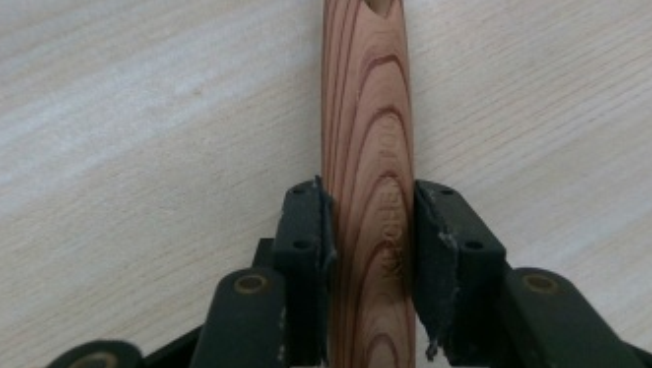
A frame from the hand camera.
(1) Let me know the depth of the point at (471, 6). In cm, please.
Solution: about 12 cm
(2) I need to know: is the wooden handle nearer the camera than the point at (54, 128) is? Return a boolean. Don't guess: give 'None' if it isn't shown.
Solution: true
